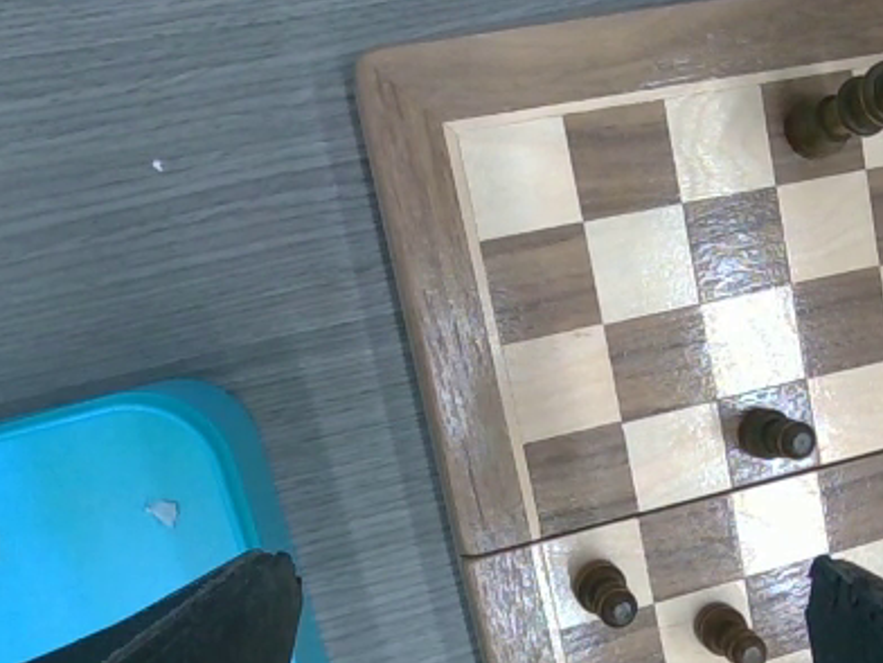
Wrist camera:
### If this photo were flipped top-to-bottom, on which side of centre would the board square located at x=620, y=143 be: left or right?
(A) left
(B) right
(B)

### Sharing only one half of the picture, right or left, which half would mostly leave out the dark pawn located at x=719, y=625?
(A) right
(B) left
(B)

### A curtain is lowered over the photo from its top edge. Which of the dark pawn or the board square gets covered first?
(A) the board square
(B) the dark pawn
(A)

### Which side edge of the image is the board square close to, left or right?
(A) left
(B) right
(B)

